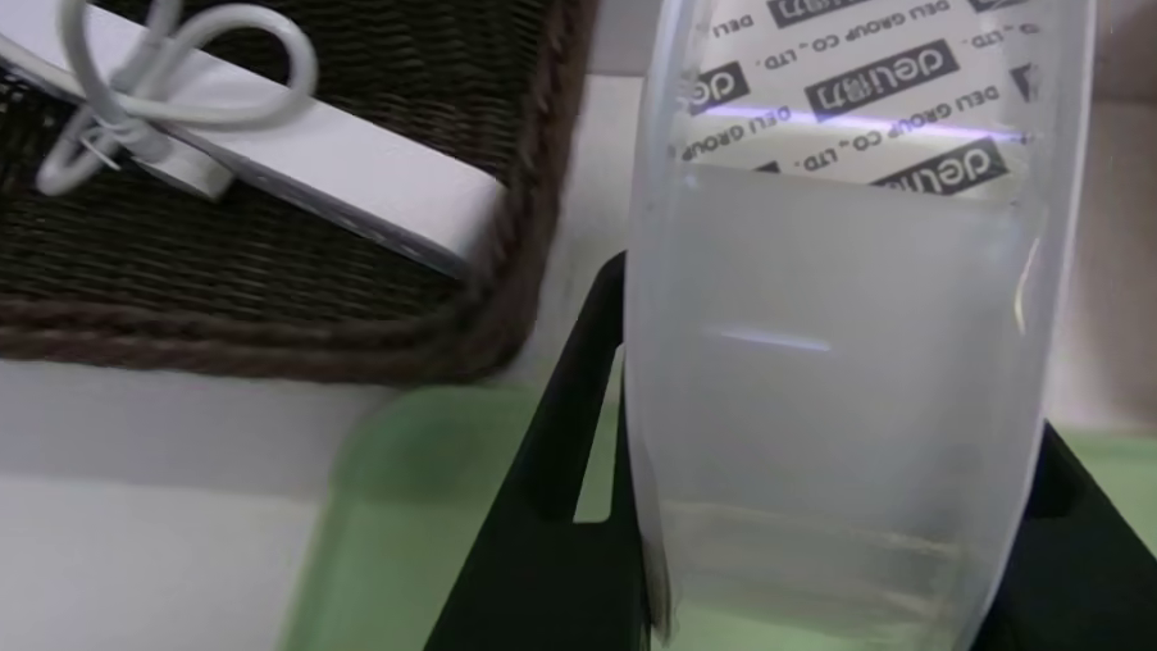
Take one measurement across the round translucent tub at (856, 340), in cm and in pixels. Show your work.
Real size ~ 3.3 cm
Edges: (630, 231), (1062, 286)
Apparent size = sqrt((1062 - 630)**2 + (286 - 231)**2) = 435 px
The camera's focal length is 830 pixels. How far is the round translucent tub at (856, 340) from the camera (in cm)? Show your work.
Distance from the camera = focal length * real size / apparent size = 830 * 3.3 / 435 = 6.3 cm
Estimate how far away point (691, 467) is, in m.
0.068
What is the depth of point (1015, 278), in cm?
6.2
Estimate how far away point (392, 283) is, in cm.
32.6
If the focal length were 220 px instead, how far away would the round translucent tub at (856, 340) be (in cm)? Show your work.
Distance from the camera = focal length * real size / apparent size = 220 * 3.3 / 435 = 1.7 cm
